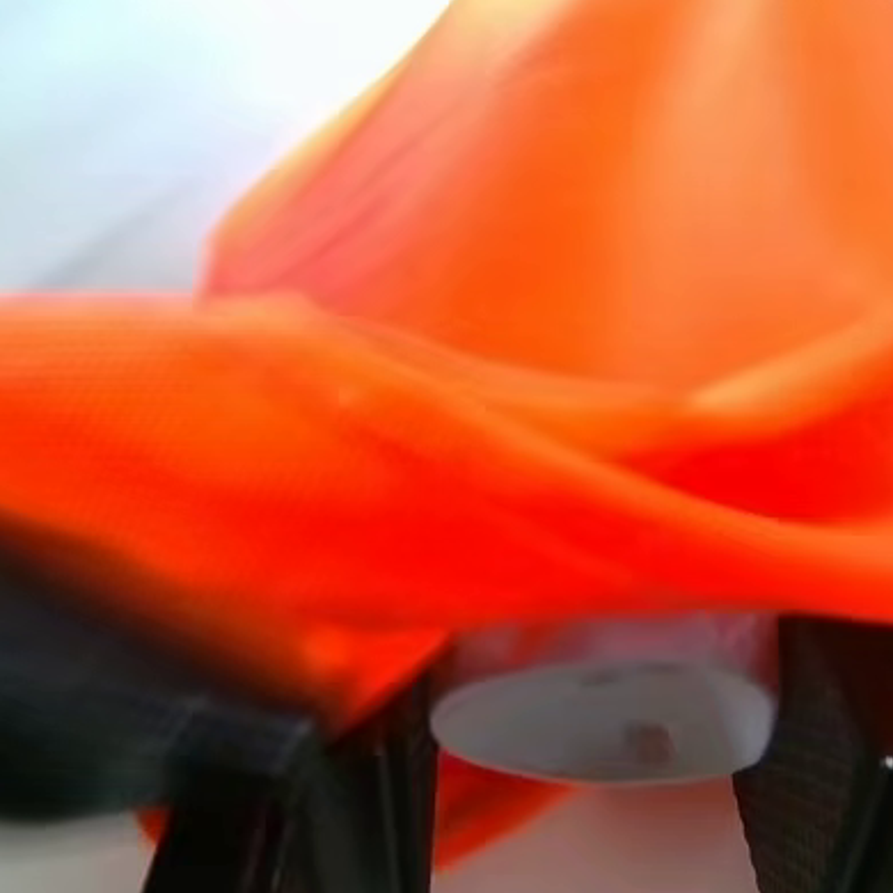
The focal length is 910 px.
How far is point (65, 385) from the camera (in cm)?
6.1
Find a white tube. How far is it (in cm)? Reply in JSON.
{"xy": [607, 713], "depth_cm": 7.1}
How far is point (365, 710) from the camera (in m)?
0.062
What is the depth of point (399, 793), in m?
0.067
